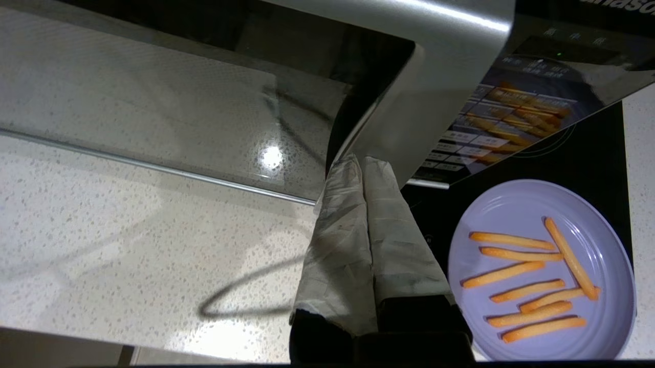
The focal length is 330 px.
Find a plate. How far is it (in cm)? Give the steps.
Position in the image: (508, 211)
Opposite edges: (448, 272), (631, 268)
Apparent size = sqrt((631 - 448)^2 + (272 - 268)^2) = 183 px
True size ≈ 19.0 cm
Depth = focal length * true size / apparent size = 330 * 19.0 / 183 = 34.3 cm
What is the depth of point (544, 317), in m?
0.338
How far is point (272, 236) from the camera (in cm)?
34.9
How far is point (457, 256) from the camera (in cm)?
34.4
